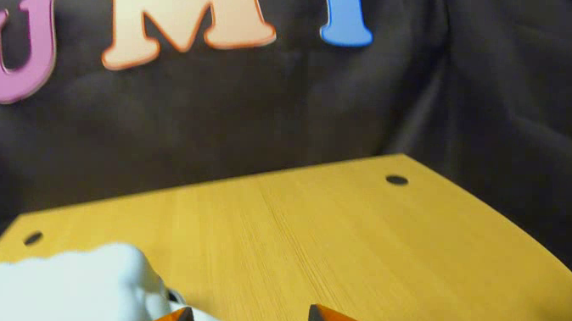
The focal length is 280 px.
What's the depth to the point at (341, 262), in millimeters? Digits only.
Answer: 357
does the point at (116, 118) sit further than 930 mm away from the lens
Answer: Nope.
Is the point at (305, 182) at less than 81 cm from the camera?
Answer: Yep.
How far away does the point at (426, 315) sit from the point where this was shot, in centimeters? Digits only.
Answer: 25.4
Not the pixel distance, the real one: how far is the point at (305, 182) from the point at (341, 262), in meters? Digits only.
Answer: 0.263
